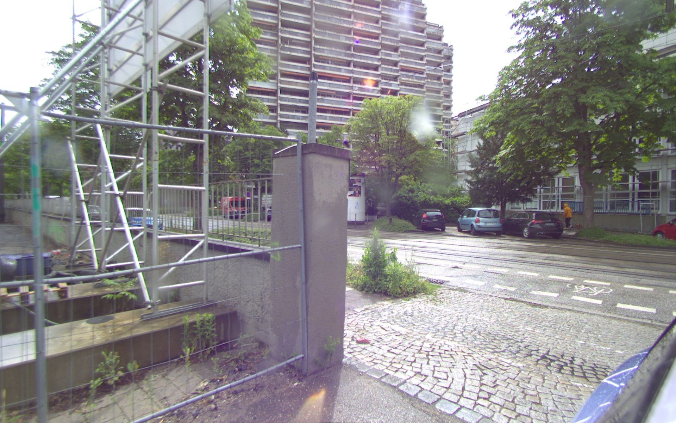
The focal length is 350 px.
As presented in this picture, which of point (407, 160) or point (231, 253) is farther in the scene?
point (407, 160)

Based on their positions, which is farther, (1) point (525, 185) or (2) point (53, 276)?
(1) point (525, 185)

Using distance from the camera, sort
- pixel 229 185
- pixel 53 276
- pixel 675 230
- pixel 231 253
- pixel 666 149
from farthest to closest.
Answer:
pixel 666 149 → pixel 675 230 → pixel 53 276 → pixel 229 185 → pixel 231 253

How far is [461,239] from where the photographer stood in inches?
661

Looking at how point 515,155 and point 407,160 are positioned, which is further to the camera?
point 407,160

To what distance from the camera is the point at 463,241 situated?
15.8 m

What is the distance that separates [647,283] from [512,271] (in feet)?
8.77

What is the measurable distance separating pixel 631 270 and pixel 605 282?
5.87 feet

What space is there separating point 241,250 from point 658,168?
30.4 m

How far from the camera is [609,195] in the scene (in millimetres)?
28944

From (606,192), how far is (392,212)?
54.1 feet

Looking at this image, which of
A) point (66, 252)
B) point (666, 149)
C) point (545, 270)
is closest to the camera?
point (545, 270)

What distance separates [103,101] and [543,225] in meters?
19.3

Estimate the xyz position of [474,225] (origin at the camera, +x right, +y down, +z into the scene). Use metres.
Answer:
(8.34, 1.02, 20.61)

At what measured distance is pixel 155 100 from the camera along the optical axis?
135 inches

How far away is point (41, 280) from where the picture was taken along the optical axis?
4.93 metres

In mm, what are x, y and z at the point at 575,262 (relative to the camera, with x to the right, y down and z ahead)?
(6999, 1516, 10099)

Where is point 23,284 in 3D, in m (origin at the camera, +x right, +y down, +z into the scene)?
(-4.86, 1.16, 5.47)

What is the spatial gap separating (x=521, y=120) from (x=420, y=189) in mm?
16167

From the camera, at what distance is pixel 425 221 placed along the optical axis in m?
23.3

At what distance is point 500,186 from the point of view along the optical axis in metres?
25.7

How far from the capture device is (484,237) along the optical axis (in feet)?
63.6

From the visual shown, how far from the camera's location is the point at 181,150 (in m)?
14.1
